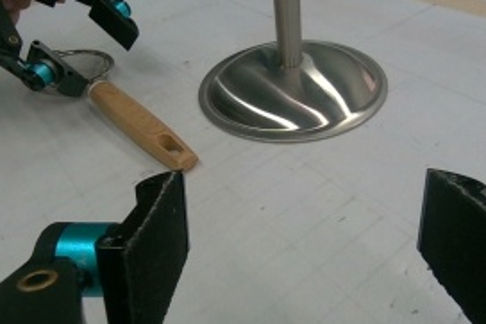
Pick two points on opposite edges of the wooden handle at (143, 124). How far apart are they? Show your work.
Real size ≈ 2.1 cm
Edges: (133, 138), (152, 115)
Apparent size = √((152 - 133)² + (138 - 115)²) = 30 px
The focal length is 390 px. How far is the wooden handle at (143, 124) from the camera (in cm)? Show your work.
Depth = focal length · real size / apparent size = 390 · 2.1 / 30 = 27.3 cm
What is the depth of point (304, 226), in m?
0.210
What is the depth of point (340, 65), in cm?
30.8
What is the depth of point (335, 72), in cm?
30.0
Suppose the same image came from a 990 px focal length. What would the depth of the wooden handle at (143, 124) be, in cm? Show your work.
Depth = focal length · real size / apparent size = 990 · 2.1 / 30 = 69.3 cm
